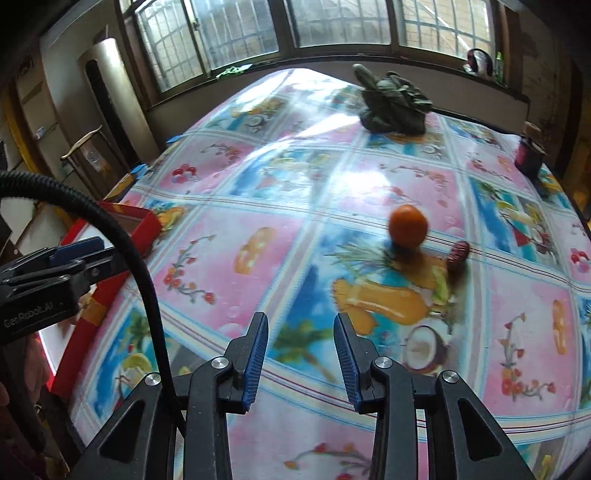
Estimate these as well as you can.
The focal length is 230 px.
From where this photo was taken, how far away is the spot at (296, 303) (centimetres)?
16.3 cm
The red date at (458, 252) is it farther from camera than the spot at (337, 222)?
no
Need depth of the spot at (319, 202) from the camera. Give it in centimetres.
22.5 cm
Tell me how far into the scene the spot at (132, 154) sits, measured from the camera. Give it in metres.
1.341 m
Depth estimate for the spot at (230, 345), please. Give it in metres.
0.091 m
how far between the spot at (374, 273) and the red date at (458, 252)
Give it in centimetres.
7.3 cm
